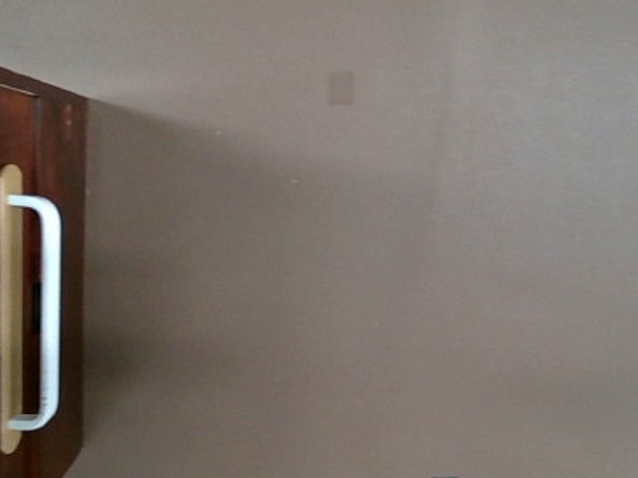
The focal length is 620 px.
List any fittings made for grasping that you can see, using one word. Handle
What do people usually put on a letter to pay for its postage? A stamp
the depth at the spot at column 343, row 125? 57.7 cm.
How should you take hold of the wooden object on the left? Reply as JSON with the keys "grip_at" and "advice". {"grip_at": "the white handle", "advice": "Close your gripper around the middle of the bar and pull gently and steadily."}
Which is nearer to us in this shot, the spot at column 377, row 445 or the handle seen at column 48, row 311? The handle seen at column 48, row 311.
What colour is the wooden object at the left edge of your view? Dark reddish brown
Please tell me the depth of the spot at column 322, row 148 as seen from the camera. 57.9 cm.
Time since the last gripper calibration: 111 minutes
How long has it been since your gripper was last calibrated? 111 minutes
